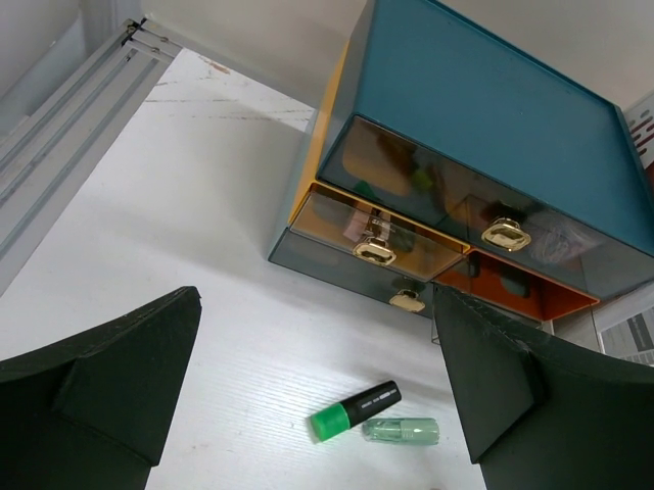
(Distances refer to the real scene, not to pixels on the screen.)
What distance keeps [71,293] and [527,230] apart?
0.412 meters

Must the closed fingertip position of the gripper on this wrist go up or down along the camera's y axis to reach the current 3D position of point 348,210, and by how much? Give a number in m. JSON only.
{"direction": "up", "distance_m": 0.052}

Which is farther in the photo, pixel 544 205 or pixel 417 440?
pixel 417 440

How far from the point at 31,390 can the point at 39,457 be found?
0.013 metres

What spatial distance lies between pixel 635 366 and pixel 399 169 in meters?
0.255

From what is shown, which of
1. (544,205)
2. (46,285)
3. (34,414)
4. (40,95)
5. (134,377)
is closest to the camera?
(34,414)

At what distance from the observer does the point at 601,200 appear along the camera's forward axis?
0.351 metres

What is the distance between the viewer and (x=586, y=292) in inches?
15.83

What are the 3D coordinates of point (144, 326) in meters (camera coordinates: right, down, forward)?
(-0.050, 0.020, 0.108)

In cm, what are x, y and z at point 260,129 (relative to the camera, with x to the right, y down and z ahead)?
(-9.6, -16.7, 54.8)

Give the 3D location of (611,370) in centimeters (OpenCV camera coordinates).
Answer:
(4.8, 2.0, 6.8)

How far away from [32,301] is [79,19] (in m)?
0.470

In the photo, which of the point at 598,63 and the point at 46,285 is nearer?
the point at 46,285

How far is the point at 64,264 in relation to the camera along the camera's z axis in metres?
0.371

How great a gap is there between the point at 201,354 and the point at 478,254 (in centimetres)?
32.6

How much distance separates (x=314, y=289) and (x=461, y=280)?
0.543 feet

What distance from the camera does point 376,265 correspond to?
42.3 centimetres

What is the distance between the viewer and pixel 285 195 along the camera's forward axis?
20.06 inches

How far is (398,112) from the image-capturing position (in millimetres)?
294

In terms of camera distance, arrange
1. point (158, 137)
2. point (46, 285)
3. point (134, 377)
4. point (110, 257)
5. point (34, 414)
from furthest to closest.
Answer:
point (158, 137), point (110, 257), point (46, 285), point (134, 377), point (34, 414)

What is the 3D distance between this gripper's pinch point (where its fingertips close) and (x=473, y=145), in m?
0.224

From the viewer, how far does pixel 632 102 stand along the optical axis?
54.0 centimetres

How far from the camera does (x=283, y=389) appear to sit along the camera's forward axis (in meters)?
0.396

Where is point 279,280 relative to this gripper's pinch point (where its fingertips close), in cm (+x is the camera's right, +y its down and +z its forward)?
(-5.1, 1.7, 30.1)

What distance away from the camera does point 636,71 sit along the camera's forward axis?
1.672 ft

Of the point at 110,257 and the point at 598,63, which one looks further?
the point at 598,63

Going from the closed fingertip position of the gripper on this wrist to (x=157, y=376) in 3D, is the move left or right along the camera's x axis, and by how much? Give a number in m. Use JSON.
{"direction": "left", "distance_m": 0.044}
